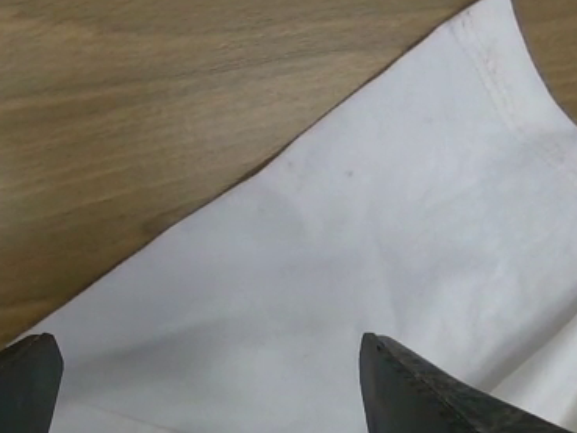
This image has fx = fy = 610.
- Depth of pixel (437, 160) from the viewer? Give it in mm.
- roughly 220 mm
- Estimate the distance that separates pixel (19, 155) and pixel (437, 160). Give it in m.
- roughly 0.137 m
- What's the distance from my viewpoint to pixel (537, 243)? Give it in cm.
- roughly 22.0 cm
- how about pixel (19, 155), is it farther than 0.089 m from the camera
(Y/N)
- Y
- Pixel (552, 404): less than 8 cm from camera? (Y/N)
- N
